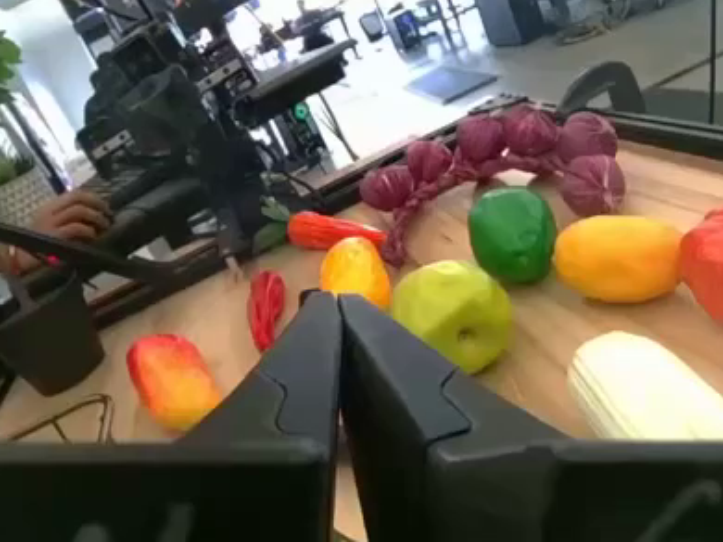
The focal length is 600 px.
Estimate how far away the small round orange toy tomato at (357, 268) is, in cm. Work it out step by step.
True size ≈ 5.7 cm
Edges: (326, 258), (387, 278)
Size in pixels = sqrt((387 - 326)^2 + (278 - 258)^2) = 64 px
Distance = focal length * true size / size in pixels = 600 * 5.7 / 64 = 53.4 cm
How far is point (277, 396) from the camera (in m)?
0.07
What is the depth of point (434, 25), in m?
5.08
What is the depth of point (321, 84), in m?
1.21
